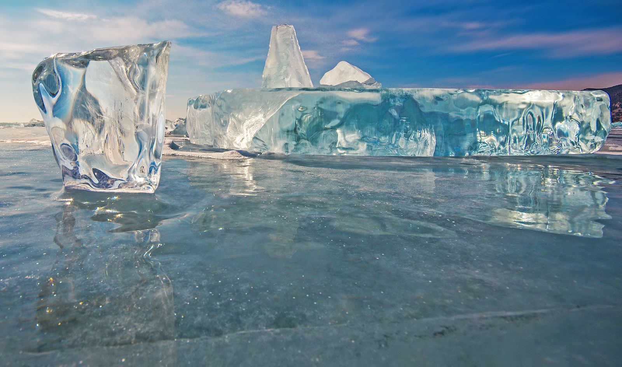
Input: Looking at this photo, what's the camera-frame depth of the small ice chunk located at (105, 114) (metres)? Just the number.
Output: 0.936
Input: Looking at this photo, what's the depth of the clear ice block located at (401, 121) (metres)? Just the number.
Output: 1.813
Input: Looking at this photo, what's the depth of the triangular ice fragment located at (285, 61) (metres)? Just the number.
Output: 2.270
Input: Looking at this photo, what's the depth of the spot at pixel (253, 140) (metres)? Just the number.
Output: 1.929
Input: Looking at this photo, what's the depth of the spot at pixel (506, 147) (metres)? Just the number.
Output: 1.909
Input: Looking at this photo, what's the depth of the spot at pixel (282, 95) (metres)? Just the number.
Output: 1.831
